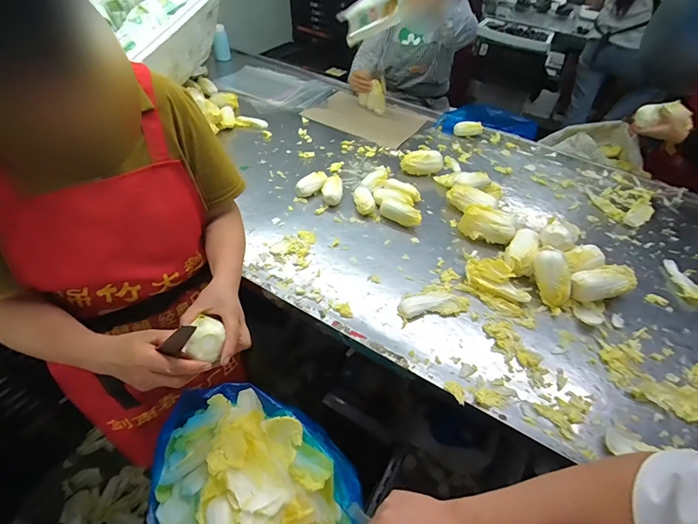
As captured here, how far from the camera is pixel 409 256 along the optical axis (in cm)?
93.9

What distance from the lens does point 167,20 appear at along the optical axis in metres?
1.08

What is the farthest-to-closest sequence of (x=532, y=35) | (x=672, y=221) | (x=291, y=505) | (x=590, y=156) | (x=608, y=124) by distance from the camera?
(x=532, y=35), (x=608, y=124), (x=590, y=156), (x=672, y=221), (x=291, y=505)

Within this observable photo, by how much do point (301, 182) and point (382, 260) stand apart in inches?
13.19

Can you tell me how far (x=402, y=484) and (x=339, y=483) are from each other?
0.56 meters

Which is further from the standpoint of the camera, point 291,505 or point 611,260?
point 611,260

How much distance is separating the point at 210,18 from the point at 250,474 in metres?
1.37

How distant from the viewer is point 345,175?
3.728ft

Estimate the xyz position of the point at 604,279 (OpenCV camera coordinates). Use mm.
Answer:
(581, 39, 825)

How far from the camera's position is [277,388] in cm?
138.9

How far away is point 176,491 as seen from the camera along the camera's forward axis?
0.62 meters

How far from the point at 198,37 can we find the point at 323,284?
1029 mm

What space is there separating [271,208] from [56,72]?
602 mm

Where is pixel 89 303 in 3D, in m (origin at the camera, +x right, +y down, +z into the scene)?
(-0.421, 0.067, 0.589)

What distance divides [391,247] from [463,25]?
0.83 metres

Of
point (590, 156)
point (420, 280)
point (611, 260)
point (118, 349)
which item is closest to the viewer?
point (118, 349)

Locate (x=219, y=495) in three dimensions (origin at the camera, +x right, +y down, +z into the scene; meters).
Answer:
(-0.211, 0.380, 0.590)

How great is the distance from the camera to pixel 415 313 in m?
0.79

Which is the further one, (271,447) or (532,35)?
(532,35)

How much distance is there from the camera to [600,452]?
0.63 metres

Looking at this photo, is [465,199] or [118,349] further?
[465,199]

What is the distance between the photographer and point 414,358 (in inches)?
28.15

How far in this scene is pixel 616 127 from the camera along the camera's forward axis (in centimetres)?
149.3
